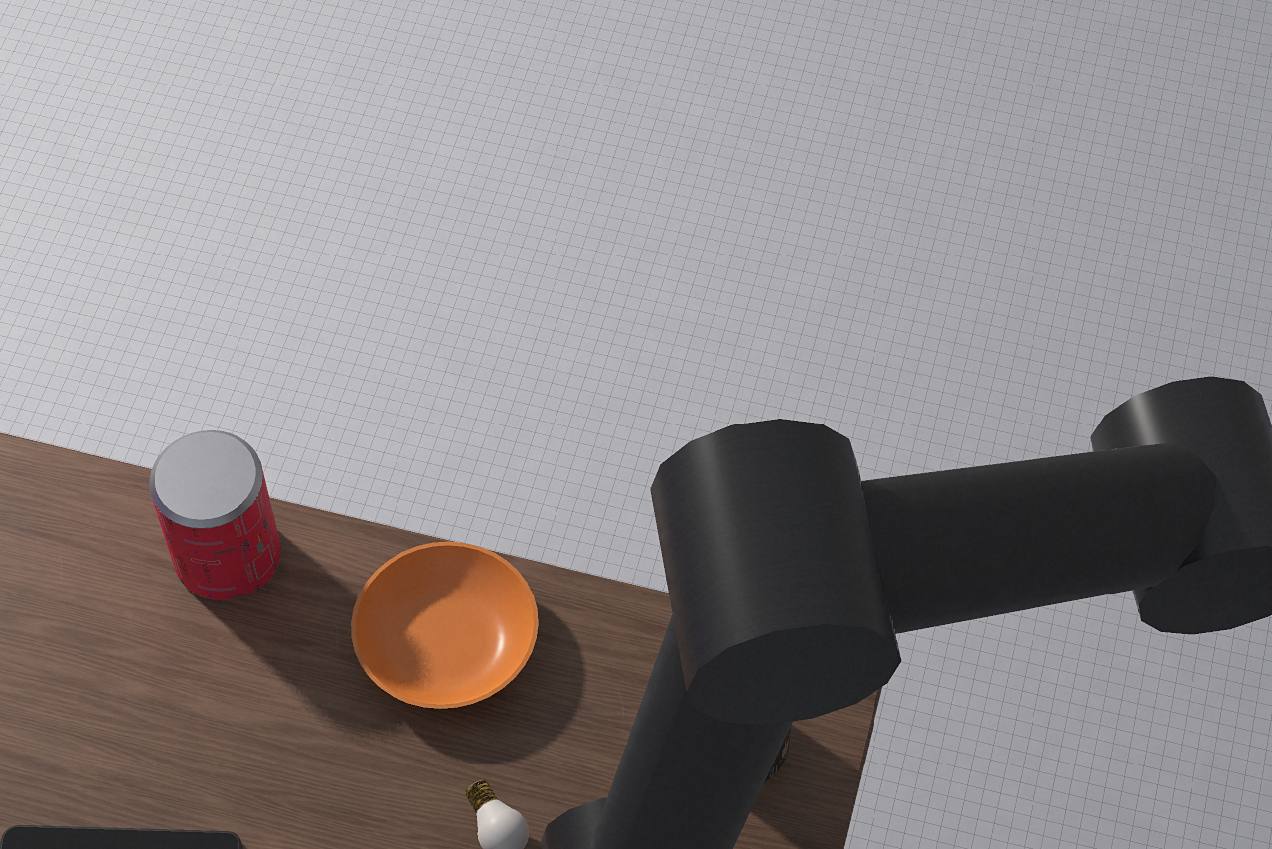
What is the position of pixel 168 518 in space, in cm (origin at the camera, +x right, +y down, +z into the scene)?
(-30.3, 6.1, 165.9)

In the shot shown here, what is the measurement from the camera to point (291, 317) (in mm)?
2859

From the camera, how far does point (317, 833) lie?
165.8 centimetres

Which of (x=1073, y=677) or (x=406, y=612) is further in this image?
(x=1073, y=677)

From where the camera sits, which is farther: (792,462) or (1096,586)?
(1096,586)

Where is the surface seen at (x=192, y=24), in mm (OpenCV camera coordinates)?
(-535, -482, 3082)

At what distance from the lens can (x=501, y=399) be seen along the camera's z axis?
280.2cm

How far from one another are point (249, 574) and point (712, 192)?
1328mm

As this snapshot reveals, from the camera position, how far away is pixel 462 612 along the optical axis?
1.737 meters

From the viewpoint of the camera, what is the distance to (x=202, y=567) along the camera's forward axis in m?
1.702

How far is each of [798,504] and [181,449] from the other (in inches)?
25.43

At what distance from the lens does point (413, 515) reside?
8.943ft

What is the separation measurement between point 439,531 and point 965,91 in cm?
84.4

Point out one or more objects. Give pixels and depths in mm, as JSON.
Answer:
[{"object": "can", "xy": [216, 515], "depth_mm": 1655}]

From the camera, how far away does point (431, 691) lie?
1.703m

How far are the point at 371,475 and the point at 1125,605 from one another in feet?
2.661

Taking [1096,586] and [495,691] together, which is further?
[495,691]

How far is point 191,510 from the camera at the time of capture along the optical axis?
1.657m
